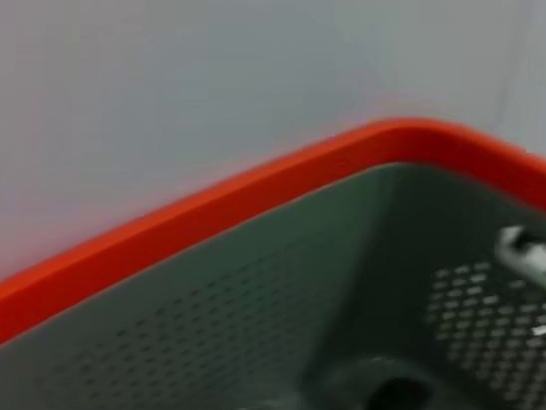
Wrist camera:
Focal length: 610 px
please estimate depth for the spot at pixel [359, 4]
I'd estimate 292 millimetres.

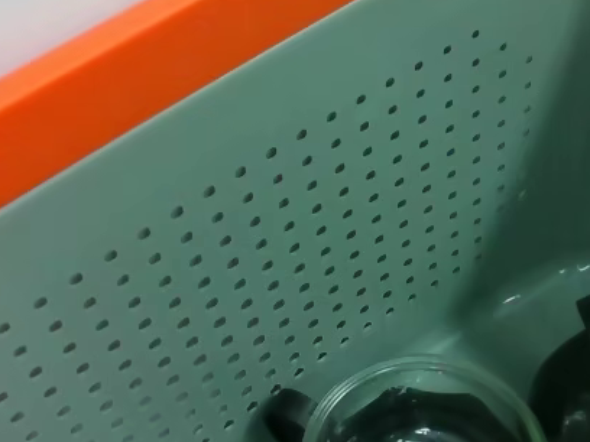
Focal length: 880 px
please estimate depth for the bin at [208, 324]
I'd estimate 257 millimetres.

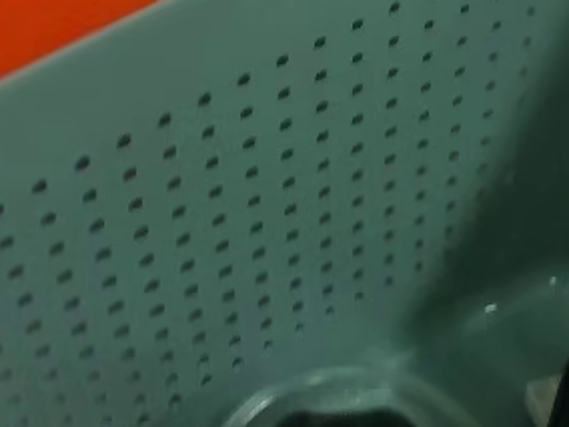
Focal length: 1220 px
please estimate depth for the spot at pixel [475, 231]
I'd estimate 362 millimetres.

